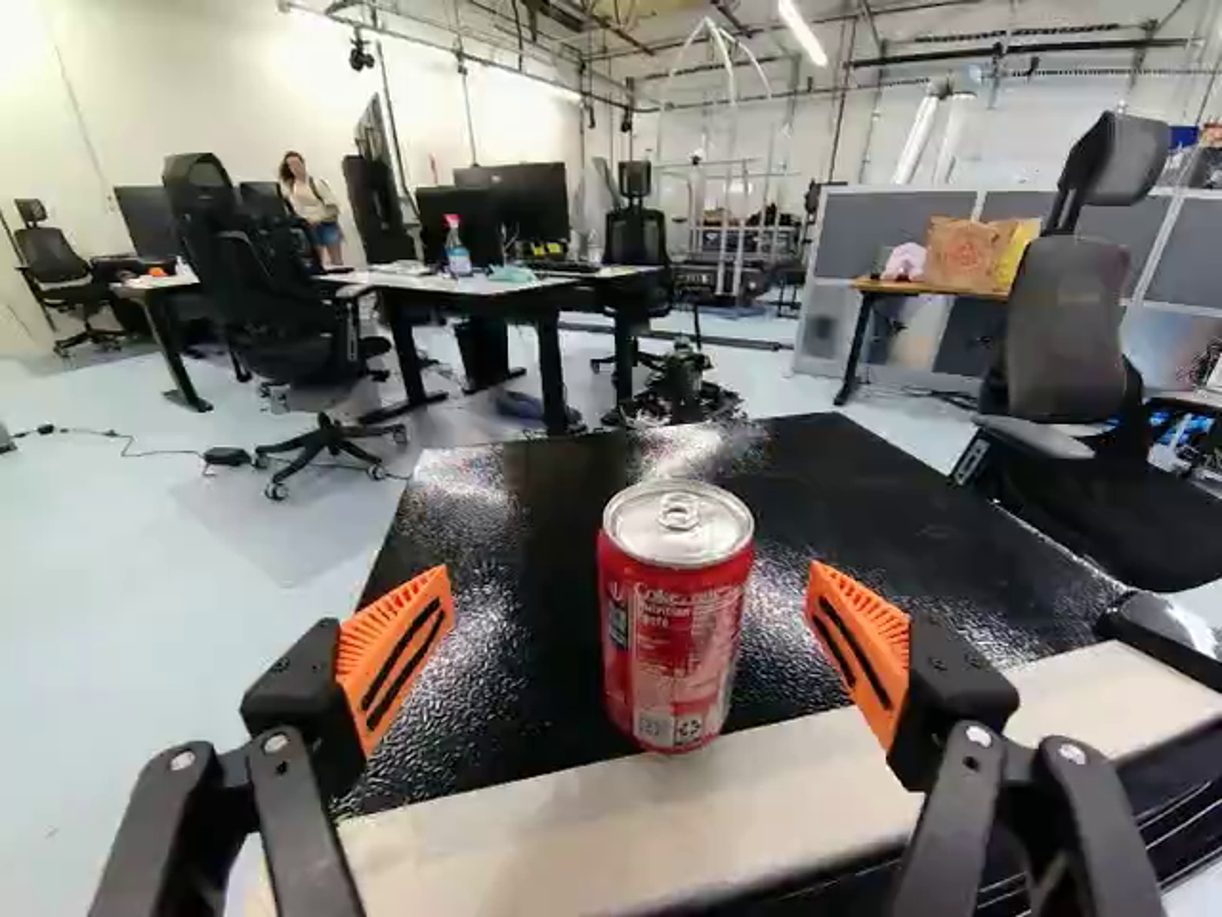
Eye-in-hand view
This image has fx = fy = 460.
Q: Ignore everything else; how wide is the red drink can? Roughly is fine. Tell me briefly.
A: 5 centimetres wide.
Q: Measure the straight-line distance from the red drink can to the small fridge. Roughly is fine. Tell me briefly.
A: The distance is about 22 centimetres.
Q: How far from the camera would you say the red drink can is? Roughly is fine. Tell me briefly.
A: Its depth is about 15 centimetres.
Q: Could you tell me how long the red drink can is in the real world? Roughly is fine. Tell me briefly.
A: Around 11 centimetres long.
